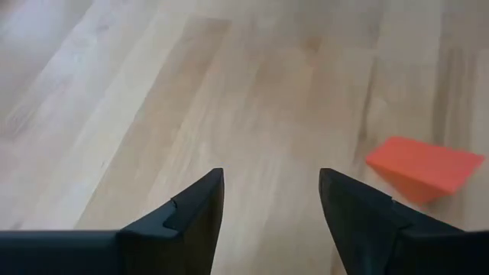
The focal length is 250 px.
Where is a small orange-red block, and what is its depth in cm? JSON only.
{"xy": [426, 170], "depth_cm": 13.9}
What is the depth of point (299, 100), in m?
0.204
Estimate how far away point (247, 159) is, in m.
0.191
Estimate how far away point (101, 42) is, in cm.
27.1
